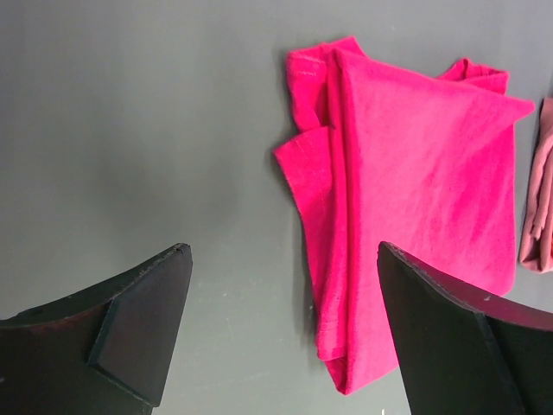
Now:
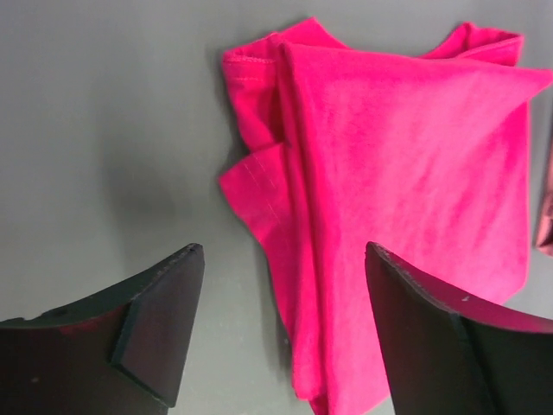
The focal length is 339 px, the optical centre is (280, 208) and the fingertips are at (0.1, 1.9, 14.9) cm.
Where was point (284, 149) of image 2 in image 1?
[329, 131]
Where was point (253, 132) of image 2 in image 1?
[304, 116]
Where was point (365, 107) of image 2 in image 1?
[391, 106]
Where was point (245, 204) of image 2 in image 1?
[294, 173]
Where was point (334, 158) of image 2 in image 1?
[367, 144]
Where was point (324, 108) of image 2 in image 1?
[363, 101]
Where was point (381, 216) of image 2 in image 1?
[398, 201]
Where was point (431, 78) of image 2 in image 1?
[441, 92]
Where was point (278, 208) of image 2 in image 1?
[320, 179]
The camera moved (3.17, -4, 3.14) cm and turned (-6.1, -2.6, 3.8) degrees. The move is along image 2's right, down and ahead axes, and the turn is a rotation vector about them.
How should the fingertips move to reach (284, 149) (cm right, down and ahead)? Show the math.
In image 1: (329, 131)
Lens distortion: small
With the camera's turn undone = (329, 131) rotated by (6.1, 2.6, -3.8) degrees = (340, 87)
Parallax in y = 87 - 149 = -62 px
Pixels from centre = 87 - 208 = -121 px
Depth = (focal length * move down - pixels from centre * move ahead) / parallax = (339 * (-4) - (-121) * 3.14) / (-62) = (-1356 - (-379.94)) / (-62) = -976.06 / (-62) = 15.7 cm
Right of the camera = (x - centre x) * depth / focal length = (284 - 280) * 15.7 / 339 = 0.2 cm
Down from the camera = (y - centre y) * depth / focal length = (149 - 208) * 15.7 / 339 = -2.7 cm
Offset = (right, down, depth) - fingertips = (0.2, -2.7, 15.7) - (0.1, 1.9, 14.9) = (0.1, -4.6, 0.8) cm
Is that point where the fingertips would close? no
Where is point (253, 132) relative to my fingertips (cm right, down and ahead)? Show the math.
In image 1: (304, 116)
Lens distortion: small
With the camera's turn undone = (304, 116) rotated by (6.1, 2.6, -3.8) degrees = (313, 74)
Parallax in x = 313 - 253 = 60 px
Pixels from centre = 313 - 280 = 33 px
Depth = (focal length * move right - pixels from centre * move ahead) / parallax = (339 * 3.17 - 33 * 3.14) / 60 = (1074.63 - 103.62) / 60 = 971.01 / 60 = 16.2 cm
Right of the camera = (x - centre x) * depth / focal length = (253 - 280) * 16.2 / 339 = -1.3 cm
Down from the camera = (y - centre y) * depth / focal length = (132 - 208) * 16.2 / 339 = -3.6 cm
Offset = (right, down, depth) - fingertips = (-1.3, -3.6, 16.2) - (0.1, 1.9, 14.9) = (-1.4, -5.5, 1.3) cm
Is that point where the fingertips would close? no
